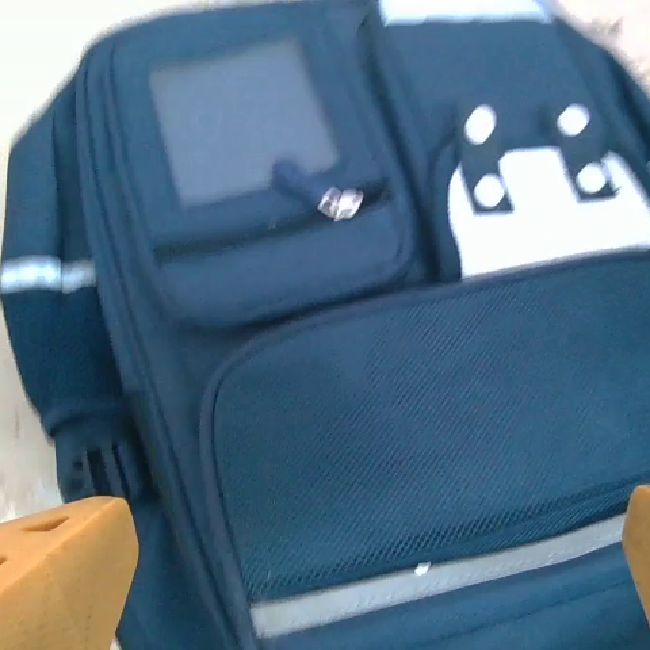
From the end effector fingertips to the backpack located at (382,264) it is 149 millimetres.
